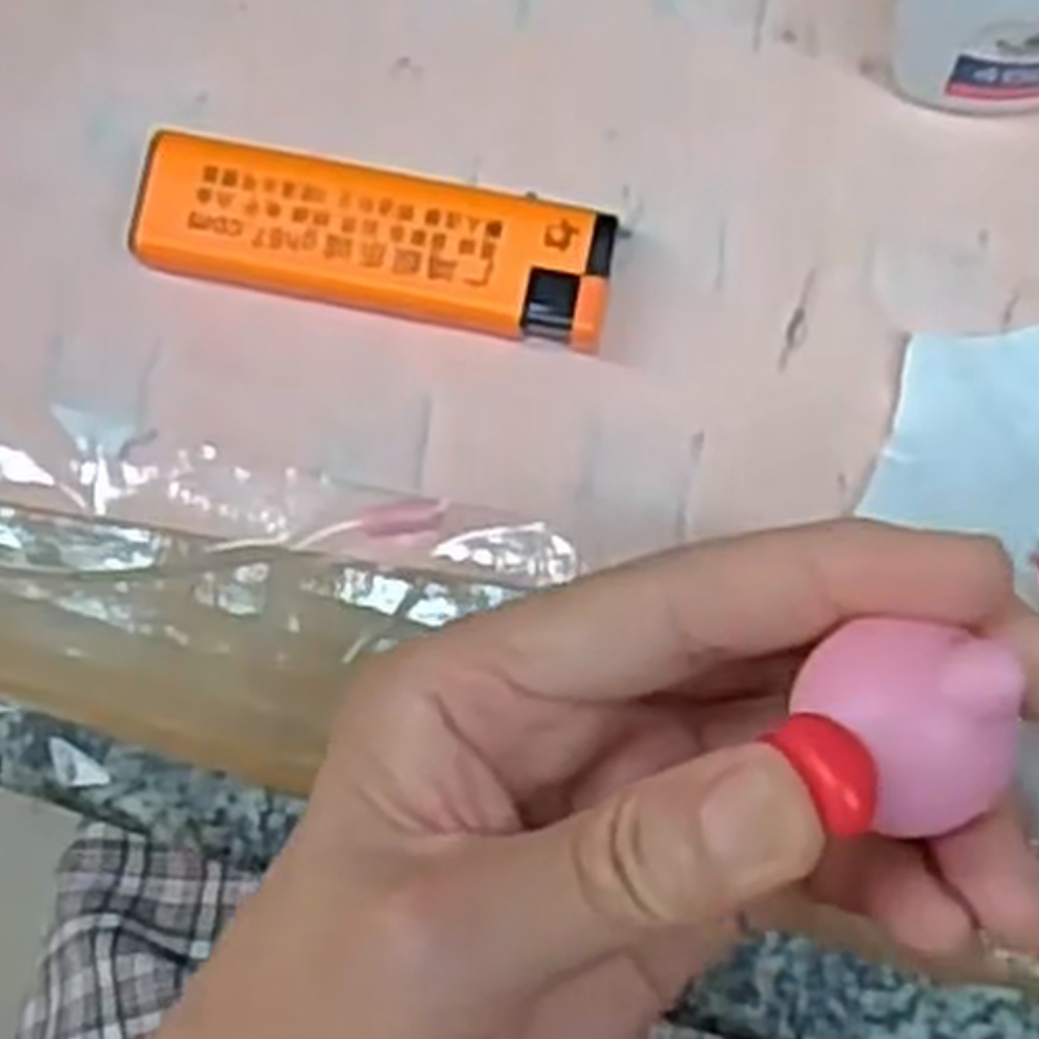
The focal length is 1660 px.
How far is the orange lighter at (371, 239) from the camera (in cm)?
28.2
